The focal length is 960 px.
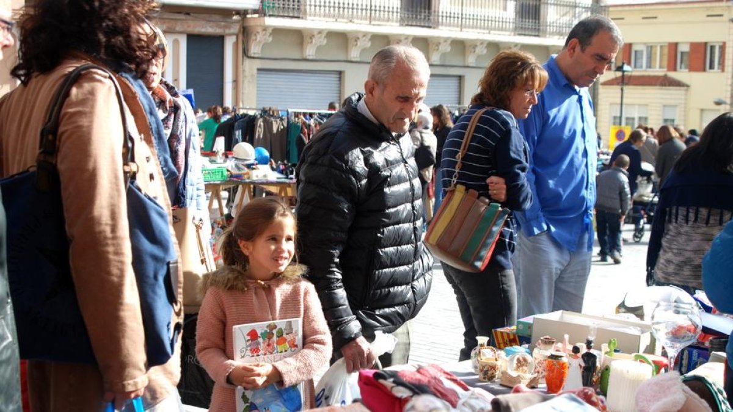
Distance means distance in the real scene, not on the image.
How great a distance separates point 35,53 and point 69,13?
142 mm

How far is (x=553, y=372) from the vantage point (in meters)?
3.34

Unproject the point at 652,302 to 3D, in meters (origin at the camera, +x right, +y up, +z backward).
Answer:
(1.22, -0.41, -4.09)

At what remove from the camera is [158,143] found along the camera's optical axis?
2.78 metres

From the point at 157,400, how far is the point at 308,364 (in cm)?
83

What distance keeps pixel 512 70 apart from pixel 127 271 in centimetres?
276

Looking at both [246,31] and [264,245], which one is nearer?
[264,245]

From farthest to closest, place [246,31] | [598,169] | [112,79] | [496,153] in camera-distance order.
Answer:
[246,31] > [598,169] > [496,153] > [112,79]

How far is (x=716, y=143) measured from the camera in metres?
5.18

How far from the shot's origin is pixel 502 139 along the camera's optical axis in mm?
4531

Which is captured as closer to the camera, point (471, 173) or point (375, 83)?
point (375, 83)

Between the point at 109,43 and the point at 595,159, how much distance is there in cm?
337

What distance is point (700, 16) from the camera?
181ft

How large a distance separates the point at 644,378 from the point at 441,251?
1.64 meters

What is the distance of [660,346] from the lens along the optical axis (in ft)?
12.1

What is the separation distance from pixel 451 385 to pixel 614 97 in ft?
194

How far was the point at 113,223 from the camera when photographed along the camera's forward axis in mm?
2350

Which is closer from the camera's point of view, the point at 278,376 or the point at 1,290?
the point at 1,290

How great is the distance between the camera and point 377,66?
360 centimetres

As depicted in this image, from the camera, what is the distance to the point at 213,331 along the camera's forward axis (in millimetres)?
3395

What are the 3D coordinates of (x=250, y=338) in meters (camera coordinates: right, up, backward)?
(-0.40, -0.46, -3.35)

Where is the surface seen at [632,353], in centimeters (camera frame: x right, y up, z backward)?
(100, -56, -360)

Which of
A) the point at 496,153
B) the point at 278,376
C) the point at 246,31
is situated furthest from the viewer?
the point at 246,31
